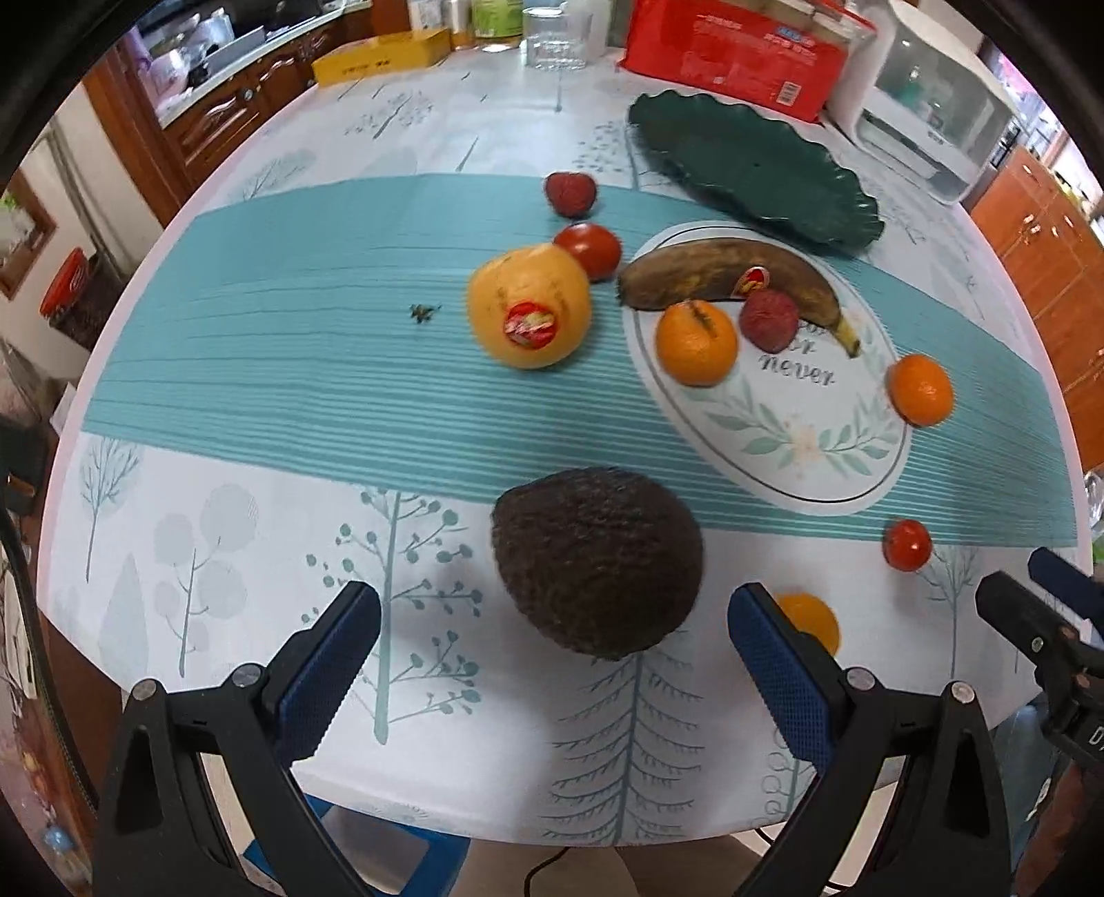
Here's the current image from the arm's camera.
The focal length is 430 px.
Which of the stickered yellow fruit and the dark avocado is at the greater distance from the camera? stickered yellow fruit
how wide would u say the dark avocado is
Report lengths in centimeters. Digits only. 6.3
